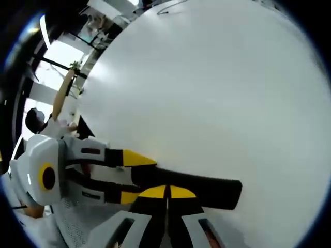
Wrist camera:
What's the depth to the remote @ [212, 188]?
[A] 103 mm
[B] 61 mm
[A]
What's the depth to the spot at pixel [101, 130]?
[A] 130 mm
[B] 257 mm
[B]
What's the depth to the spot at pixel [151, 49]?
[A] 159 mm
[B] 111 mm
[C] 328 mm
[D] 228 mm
[D]
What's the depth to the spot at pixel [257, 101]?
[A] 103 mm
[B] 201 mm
[A]
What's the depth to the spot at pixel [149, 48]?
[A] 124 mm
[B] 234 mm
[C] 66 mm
[B]
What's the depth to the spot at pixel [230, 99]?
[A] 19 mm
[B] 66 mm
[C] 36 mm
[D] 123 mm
[D]
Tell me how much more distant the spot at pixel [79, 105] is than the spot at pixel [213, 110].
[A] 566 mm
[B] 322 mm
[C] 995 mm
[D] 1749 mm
[B]
